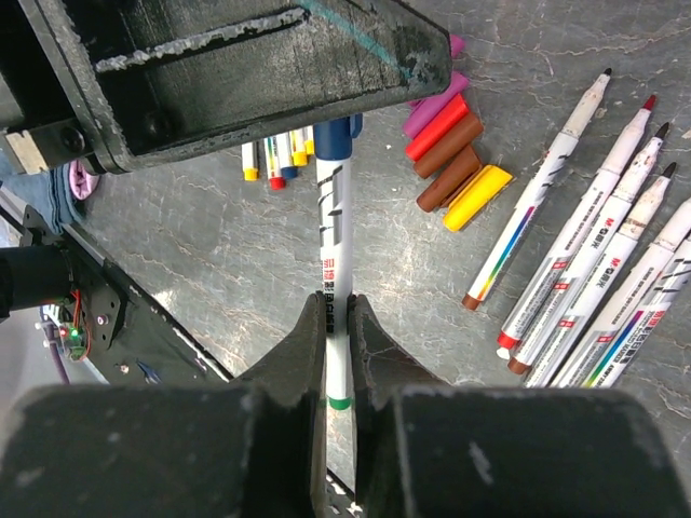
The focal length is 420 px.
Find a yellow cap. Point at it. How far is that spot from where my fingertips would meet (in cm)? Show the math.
Where the fingertips would meet: at (340, 307), depth ~ 14.9 cm
Yellow cap: at (492, 178), depth ~ 21.5 cm
Forward = object depth - fingertip depth = 21.5 - 14.9 = 6.6 cm
Right of the fingertips ~ 7.7 cm
Down from the fingertips ~ -5.9 cm
Distance = sqrt(forward**2 + right**2 + down**2) = sqrt(6.6**2 + 7.7**2 + (-5.9)**2) = 11.7 cm
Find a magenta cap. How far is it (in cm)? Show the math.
Location: (430, 107)
Edge pixels: (404, 132), (462, 76)
Apparent size = sqrt((462 - 404)**2 + (132 - 76)**2) = 81 px
Physical size ~ 4.1 cm
Depth = focal length * physical size / apparent size = 420 * 4.1 / 81 = 21.3 cm
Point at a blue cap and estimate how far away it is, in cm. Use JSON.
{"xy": [288, 173], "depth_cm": 28.5}
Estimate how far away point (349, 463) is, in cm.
29.2
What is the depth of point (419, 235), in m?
0.249
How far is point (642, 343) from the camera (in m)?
0.198
